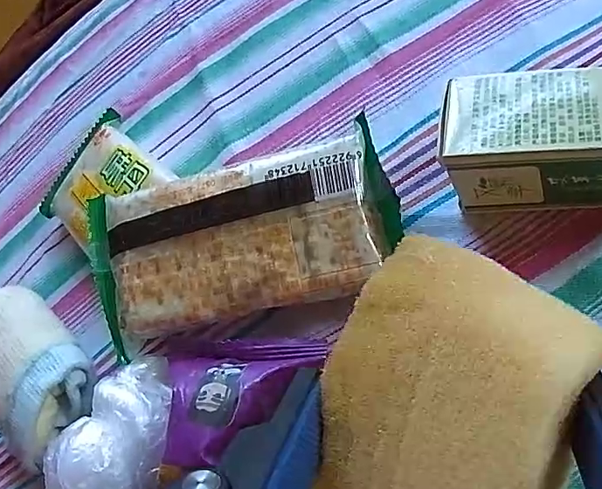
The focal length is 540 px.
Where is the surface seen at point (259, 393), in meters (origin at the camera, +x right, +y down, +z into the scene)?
(-0.013, 0.040, 0.143)

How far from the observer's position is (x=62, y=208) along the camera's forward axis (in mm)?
238

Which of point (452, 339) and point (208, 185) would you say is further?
point (208, 185)

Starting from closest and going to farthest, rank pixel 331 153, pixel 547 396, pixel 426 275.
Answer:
pixel 547 396
pixel 426 275
pixel 331 153

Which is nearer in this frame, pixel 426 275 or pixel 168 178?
pixel 426 275

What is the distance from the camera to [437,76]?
0.190 meters

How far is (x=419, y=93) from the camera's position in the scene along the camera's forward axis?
19.0 cm

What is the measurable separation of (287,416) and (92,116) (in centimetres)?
24.8

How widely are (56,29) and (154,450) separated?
0.346 m

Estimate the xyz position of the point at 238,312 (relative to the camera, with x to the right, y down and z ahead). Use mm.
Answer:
(-19, 20, 162)

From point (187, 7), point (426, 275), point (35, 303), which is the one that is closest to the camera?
point (426, 275)

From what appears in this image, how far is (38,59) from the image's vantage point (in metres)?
0.373

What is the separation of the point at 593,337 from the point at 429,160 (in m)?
0.100

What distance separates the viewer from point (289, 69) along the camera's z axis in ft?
0.744

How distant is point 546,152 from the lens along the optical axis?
0.413 feet

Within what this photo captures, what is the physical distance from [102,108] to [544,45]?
232mm

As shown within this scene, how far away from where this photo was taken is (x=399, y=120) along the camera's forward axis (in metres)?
0.190

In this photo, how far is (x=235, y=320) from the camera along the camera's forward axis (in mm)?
171

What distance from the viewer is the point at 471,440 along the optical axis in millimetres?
88

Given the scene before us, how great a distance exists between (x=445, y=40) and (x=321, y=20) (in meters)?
0.064

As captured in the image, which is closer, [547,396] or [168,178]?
[547,396]

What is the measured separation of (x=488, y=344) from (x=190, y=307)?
9.8cm

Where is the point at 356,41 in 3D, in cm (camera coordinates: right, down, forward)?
(2.1, -8.6, 21.6)
